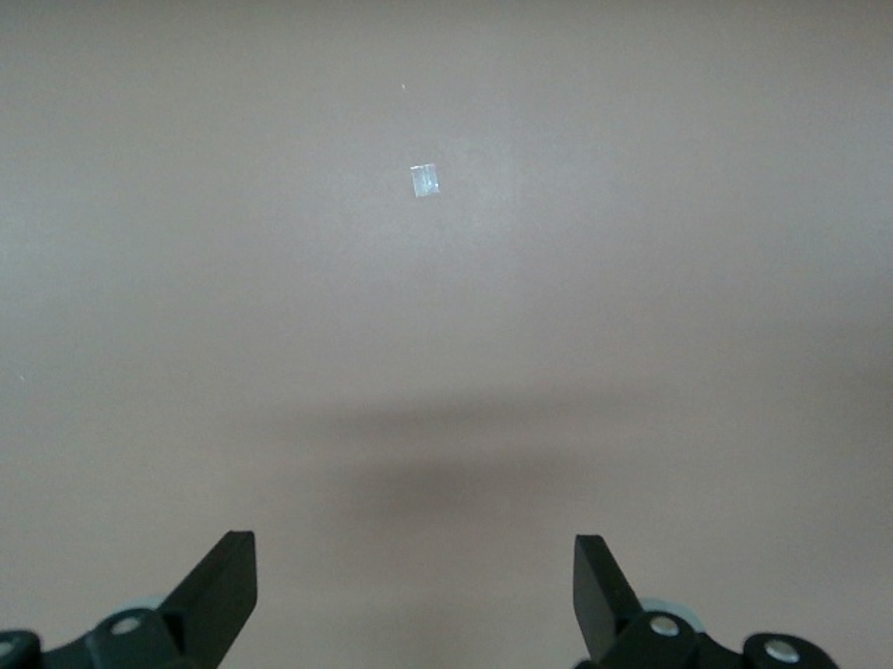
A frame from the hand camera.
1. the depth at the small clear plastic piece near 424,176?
About 54.1 centimeters.
